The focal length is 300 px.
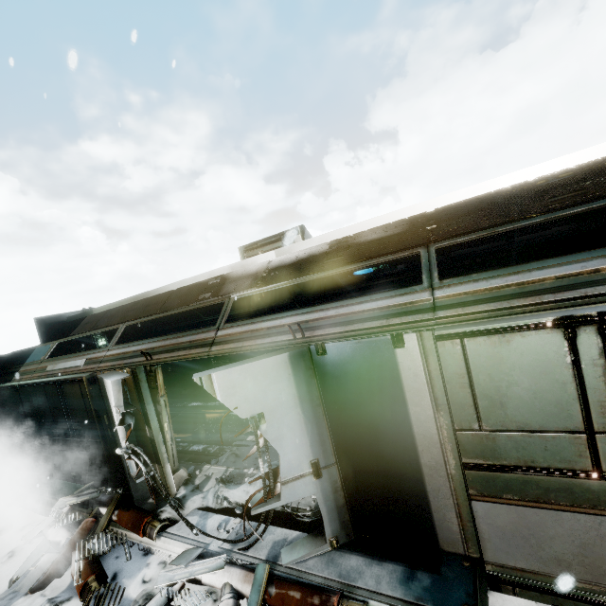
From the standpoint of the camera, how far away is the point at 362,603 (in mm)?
3254

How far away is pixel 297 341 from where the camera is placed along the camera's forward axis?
4281mm

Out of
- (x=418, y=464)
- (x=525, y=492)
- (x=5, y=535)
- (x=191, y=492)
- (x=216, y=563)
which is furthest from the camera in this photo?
(x=5, y=535)

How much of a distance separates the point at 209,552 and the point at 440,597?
317 cm

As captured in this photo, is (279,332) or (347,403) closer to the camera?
(347,403)

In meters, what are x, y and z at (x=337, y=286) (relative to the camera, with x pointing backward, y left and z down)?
(-11.06, -1.26, -0.60)

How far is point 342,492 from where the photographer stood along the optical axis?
4031 millimetres

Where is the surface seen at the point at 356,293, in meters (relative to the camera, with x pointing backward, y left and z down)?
(-11.20, -1.98, -0.37)

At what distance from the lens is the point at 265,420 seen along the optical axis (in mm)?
3822

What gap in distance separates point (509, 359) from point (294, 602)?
3.61 m

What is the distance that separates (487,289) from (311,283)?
8.05m

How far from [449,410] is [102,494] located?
7.24 metres

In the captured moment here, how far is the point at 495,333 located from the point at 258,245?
9.05 meters

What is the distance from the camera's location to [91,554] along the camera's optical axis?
4953 mm

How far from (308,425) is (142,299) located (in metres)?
8.06

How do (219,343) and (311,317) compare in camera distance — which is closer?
(311,317)

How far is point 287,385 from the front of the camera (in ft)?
12.7

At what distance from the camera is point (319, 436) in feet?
13.0

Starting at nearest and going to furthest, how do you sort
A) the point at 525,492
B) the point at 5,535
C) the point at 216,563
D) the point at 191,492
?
the point at 525,492, the point at 216,563, the point at 191,492, the point at 5,535

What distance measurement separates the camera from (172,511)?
5367 millimetres

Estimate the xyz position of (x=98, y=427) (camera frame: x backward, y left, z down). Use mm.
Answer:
(-6719, 4525, 2761)

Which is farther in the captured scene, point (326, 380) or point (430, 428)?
point (326, 380)

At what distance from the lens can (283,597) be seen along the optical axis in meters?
3.55
